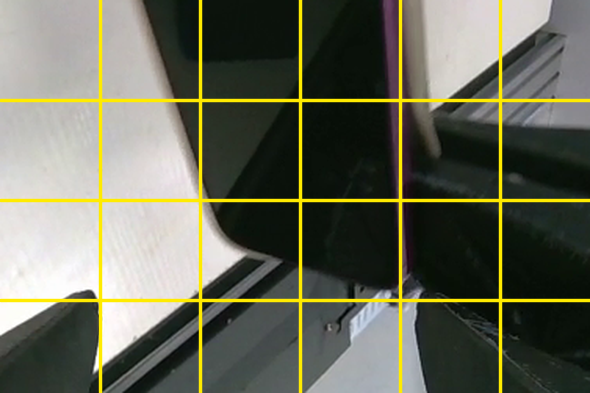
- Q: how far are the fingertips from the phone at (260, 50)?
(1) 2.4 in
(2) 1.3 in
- 1
